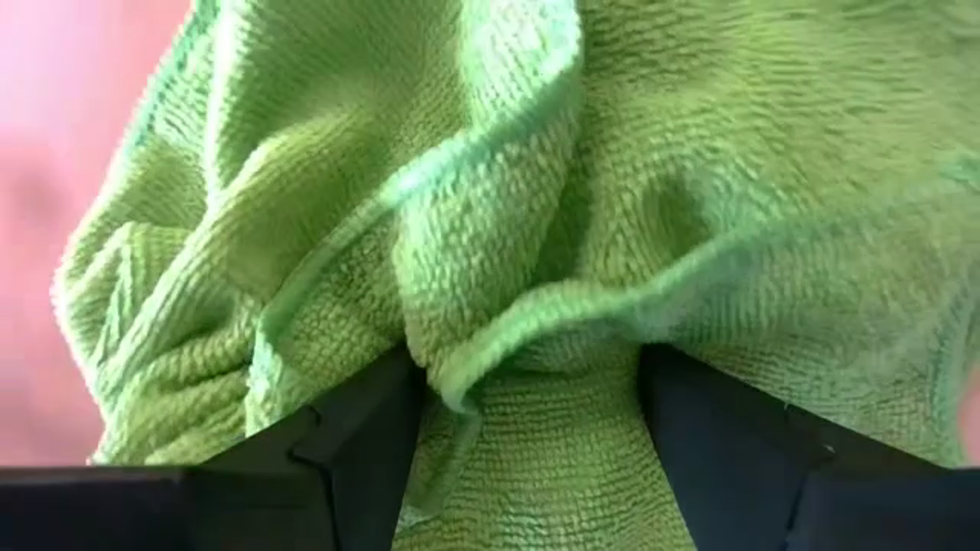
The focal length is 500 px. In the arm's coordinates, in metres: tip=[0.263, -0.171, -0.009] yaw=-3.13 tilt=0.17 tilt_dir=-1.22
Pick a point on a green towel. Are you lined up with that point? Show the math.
Green towel: pixel (506, 345)
Spot straight below the gripper: (540, 366)
Error right in the picture: about -0.007 m
Error up in the picture: about 0.013 m
Picture right, in the arm's axes = (cos(yaw), sin(yaw)) = (cos(-3.13), sin(-3.13)) = (-1.000, -0.012)
Picture up, in the arm's axes = (-sin(yaw), cos(yaw)) = (0.012, -1.000)
Move = error right * picture right + error up * picture up = -0.007 * (-1.000, -0.012) + 0.013 * (0.012, -1.000) = (0.007, -0.013) m
New position = tip + move = (0.263, -0.171) + (0.007, -0.013) = (0.270, -0.184) m
Length of the move = sqrt(0.007^2 + (-0.013)^2) = 0.015 m
Lined up (within 0.02 m)? 0.015 < 0.02, so yes
